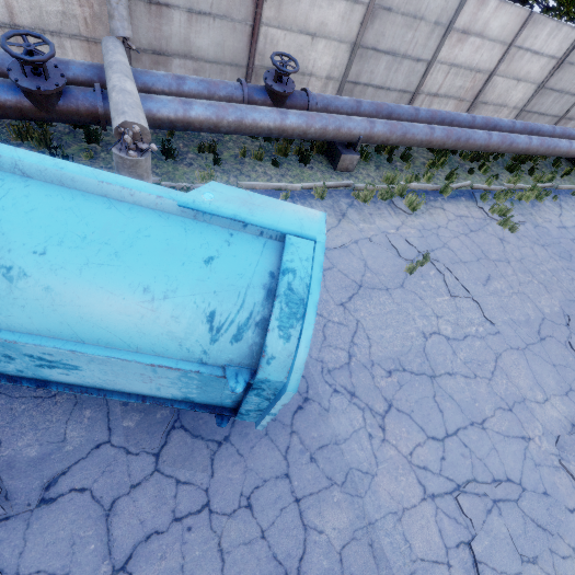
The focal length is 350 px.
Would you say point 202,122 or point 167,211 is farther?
point 202,122

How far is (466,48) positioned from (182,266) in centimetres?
1277

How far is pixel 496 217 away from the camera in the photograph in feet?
32.9

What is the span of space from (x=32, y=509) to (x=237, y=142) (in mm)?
7900

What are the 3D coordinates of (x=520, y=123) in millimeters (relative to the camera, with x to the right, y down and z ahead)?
(8077, -5657, 11802)

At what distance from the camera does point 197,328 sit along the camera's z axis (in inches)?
116

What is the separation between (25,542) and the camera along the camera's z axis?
11.8 feet

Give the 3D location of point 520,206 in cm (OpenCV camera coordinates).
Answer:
(752, -259, 1089)

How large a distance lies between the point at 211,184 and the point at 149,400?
2.52 metres

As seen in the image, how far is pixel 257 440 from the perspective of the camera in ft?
15.4

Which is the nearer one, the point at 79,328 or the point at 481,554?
the point at 79,328

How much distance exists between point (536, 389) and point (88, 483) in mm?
7479

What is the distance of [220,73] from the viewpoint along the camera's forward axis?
30.9 ft

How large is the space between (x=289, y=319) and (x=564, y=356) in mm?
7494

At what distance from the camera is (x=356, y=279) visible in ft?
23.0

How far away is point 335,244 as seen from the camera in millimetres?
7468

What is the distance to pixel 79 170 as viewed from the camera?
297cm

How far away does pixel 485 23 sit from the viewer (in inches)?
416

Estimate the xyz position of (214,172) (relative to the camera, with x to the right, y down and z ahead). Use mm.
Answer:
(-1489, -2364, 7442)

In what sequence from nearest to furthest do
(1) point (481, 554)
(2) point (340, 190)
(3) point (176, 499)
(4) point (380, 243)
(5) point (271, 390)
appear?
(5) point (271, 390)
(3) point (176, 499)
(1) point (481, 554)
(4) point (380, 243)
(2) point (340, 190)

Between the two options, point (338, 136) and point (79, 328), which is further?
point (338, 136)

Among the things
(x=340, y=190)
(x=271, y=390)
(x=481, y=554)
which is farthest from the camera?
(x=340, y=190)

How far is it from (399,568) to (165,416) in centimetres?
349
